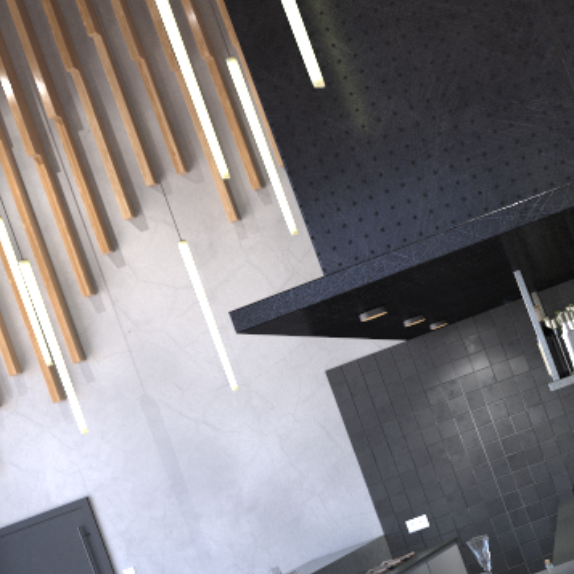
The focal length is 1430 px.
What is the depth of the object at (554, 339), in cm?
714.9
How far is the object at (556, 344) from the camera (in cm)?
727.5
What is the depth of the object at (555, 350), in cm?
701.9
